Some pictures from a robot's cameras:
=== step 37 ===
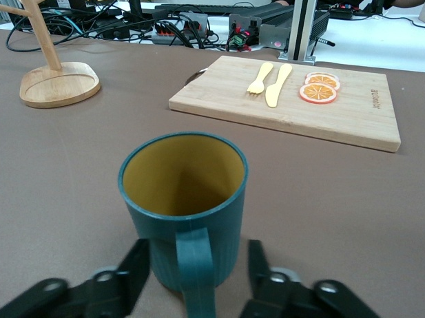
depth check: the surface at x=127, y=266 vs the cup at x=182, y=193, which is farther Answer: The cup at x=182, y=193 is more distant.
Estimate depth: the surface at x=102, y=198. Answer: Maybe 283 millimetres.
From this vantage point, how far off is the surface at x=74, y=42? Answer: It's roughly 788 millimetres from the lens.
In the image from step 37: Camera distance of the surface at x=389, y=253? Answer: 222 millimetres or so.
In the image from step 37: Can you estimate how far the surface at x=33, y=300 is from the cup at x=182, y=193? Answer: Roughly 145 millimetres.
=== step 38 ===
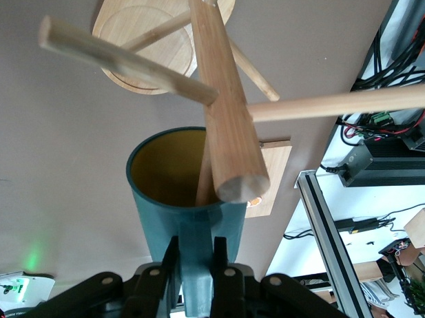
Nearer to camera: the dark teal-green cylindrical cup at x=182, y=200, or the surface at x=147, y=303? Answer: The surface at x=147, y=303, it seems.
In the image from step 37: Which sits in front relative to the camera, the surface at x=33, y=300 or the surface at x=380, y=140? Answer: The surface at x=33, y=300 is nearer the lens.
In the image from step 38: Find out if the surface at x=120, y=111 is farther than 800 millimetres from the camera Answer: no
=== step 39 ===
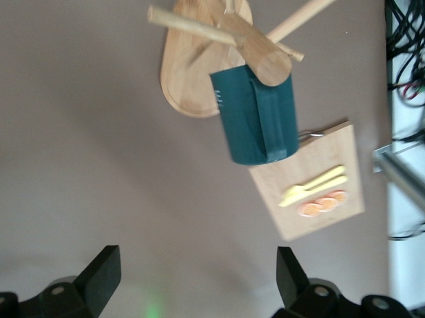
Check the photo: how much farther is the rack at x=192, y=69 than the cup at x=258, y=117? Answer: The rack at x=192, y=69 sits 246 millimetres further back.
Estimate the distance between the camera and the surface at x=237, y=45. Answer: Close to 215 millimetres.
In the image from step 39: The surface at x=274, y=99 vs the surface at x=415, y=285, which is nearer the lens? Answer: The surface at x=274, y=99.
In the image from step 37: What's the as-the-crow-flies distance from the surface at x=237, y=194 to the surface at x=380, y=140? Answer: approx 269 millimetres
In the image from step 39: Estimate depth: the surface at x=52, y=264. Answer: 731 millimetres from the camera.
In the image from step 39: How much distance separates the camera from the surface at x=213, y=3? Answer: 392 millimetres or so.
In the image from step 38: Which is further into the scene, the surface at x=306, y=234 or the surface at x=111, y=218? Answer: The surface at x=306, y=234.
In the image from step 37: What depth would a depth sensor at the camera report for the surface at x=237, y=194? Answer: The depth is 152 millimetres.
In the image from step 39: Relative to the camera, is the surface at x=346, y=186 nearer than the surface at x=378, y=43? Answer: no
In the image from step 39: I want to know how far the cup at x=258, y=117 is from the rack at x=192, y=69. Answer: Estimated: 282 millimetres.
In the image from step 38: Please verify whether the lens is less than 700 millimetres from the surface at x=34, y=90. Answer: yes
